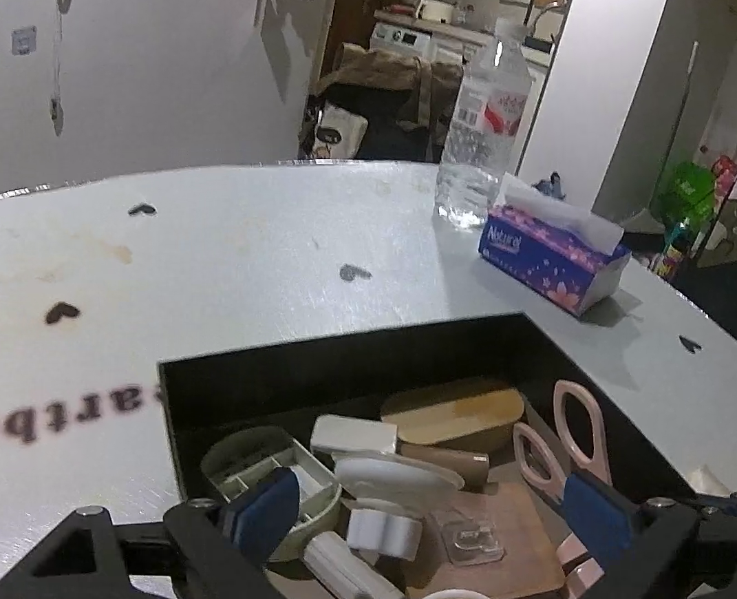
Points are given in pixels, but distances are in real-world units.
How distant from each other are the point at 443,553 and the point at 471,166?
410 millimetres

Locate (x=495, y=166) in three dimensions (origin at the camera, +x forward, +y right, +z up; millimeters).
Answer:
(518, 130, 141)

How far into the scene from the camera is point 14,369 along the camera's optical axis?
0.27 meters

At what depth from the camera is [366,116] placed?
3.784 ft

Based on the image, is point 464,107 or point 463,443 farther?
point 464,107

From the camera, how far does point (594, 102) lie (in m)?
1.63

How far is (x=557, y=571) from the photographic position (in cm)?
19.8

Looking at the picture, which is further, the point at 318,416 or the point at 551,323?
the point at 551,323

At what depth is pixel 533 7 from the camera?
91.04 inches

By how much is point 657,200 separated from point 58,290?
77.50 inches

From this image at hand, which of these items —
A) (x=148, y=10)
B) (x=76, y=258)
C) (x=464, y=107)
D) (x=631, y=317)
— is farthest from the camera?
(x=148, y=10)

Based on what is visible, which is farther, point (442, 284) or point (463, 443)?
point (442, 284)

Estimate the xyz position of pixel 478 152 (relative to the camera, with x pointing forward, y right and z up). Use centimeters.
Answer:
(50.9, 11.0, 15.3)

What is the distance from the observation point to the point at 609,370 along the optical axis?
1.208 feet

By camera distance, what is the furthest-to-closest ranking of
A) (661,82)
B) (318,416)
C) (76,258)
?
(661,82) > (76,258) > (318,416)

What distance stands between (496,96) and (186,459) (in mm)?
429

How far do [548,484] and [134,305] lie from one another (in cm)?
29.8

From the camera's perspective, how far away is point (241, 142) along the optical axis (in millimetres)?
1149

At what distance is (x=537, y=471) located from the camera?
26.4 cm

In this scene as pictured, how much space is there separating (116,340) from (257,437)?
0.14 meters

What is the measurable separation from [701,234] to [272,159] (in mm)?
1348

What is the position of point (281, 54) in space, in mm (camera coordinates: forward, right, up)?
(1072, -211, 561)

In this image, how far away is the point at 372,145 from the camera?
1182 mm
